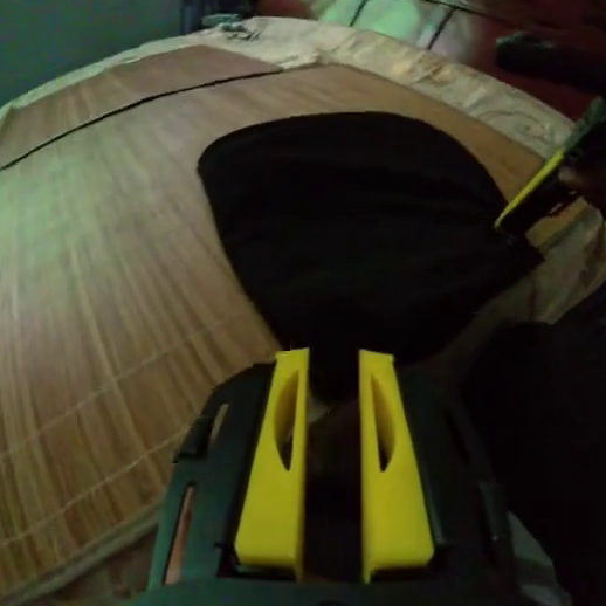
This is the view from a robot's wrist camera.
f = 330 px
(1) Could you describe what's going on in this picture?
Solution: A piece of dark fabric is spread out on a brown, wood-toned mat with visible stitching lines. A gripper reaches in from the bottom, and another similar tool is at the cloth's edge on the right. The room is dim, with pale crumpled material visible around the mat.
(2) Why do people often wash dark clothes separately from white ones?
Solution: Dark dye can bleed in the wash and stain the white clothes.
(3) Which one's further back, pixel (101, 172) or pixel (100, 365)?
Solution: As for pixel (101, 172) and pixel (100, 365), the farther away is pixel (101, 172).
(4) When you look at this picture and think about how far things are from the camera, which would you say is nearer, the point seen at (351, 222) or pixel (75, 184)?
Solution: Looking at the point seen at (351, 222) and pixel (75, 184), what sits nearer the lens is the point seen at (351, 222).
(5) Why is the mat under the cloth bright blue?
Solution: The mat isn't blue; it's a brown, wood-like colour.
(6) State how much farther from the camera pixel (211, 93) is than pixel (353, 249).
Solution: From the camera, pixel (211, 93) is more distant than pixel (353, 249) by 36.4 cm.
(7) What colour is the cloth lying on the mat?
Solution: Black
